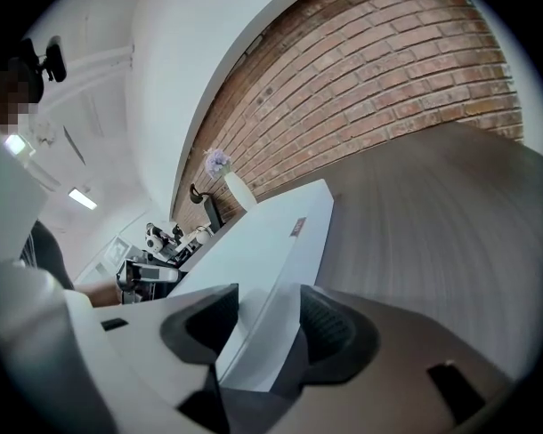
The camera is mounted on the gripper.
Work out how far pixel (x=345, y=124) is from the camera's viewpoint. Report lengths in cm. 44.8 centimetres, roughly.
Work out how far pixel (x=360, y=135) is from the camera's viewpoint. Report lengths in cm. 44.3 centimetres, roughly.
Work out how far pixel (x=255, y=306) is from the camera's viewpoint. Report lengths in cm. 9.8 centimetres, roughly.
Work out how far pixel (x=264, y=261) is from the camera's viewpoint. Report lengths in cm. 13.1 centimetres, roughly.
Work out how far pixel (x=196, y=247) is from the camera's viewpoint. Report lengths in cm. 157.0 centimetres, roughly.
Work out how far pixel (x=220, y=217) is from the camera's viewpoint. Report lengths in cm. 117.2 centimetres, roughly.
